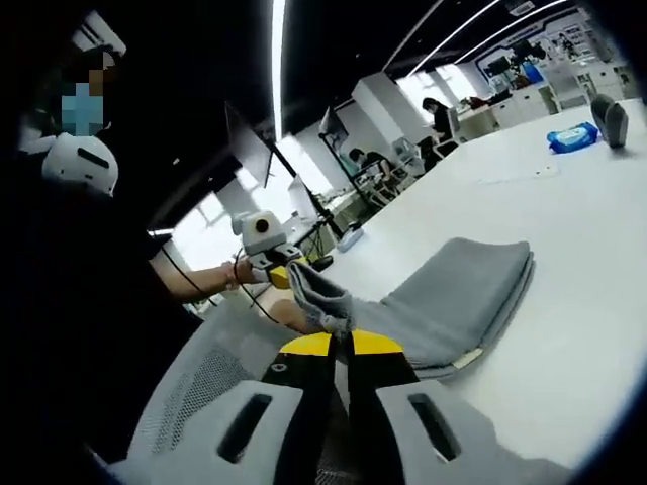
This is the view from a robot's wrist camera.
Determine the distance from the spot at pixel (255, 207) to the spot at pixel (429, 320). In centimetres, please.

Approximately 498 cm.

Can you tell how far the spot at pixel (255, 190) is from the camera? In centimetres, please.

Approximately 473 cm.

Taking depth into account, what's the distance between the spot at pixel (266, 124) and the spot at pixel (255, 190)? In centimetres, please.

Approximately 158 cm.

Give the range difference of the spot at pixel (255, 207) relative to the spot at pixel (233, 68). In centimetres, please.

Approximately 283 cm.

Which is at less depth: the spot at pixel (266, 124) or the spot at pixel (216, 74)?

The spot at pixel (216, 74).

please estimate depth for the spot at pixel (429, 320)
In centimetres, please.

Approximately 24 cm.

Tell me how far into the scene the spot at pixel (411, 118) sits, measured from the camera. In centimetres, please.

Approximately 397 cm.

